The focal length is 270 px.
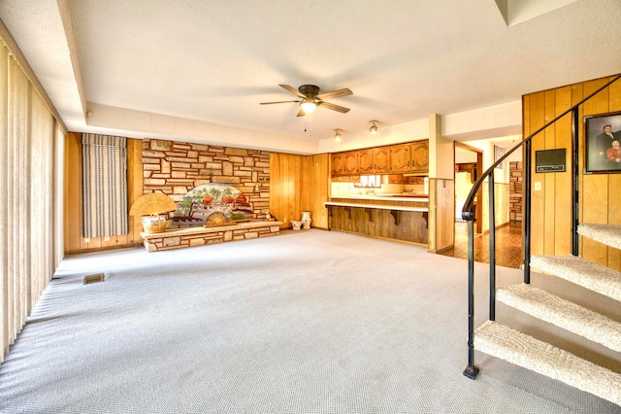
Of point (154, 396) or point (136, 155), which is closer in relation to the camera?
point (154, 396)

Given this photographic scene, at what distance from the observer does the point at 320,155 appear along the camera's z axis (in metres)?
7.90

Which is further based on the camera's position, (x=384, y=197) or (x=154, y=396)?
(x=384, y=197)

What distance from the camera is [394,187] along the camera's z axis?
835 cm

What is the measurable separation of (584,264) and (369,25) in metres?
2.47

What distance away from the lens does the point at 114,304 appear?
2797 mm

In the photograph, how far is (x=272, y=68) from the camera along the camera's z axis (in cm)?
313

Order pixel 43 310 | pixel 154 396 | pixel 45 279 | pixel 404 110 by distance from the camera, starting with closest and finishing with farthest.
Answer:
pixel 154 396
pixel 43 310
pixel 45 279
pixel 404 110

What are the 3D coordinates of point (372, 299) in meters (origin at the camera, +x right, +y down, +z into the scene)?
(0.66, 1.00, 2.88)

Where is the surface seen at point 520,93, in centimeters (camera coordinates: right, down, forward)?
(310, -167, 396)

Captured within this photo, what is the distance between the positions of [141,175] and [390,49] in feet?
17.7

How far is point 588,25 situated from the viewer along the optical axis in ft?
7.57

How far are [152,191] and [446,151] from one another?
245 inches

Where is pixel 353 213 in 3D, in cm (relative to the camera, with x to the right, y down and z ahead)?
(115, 17, 714)

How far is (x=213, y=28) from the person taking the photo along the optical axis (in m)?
2.39

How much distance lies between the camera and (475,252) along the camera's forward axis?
16.9 ft

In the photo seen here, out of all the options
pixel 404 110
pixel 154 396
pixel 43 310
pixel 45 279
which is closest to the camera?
pixel 154 396

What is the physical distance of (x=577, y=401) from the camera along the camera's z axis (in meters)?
1.51

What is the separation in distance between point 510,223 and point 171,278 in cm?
1056

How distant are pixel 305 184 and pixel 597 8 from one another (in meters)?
6.75

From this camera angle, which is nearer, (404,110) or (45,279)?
(45,279)

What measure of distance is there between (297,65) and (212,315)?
2.80m

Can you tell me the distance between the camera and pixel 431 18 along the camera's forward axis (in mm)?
2230
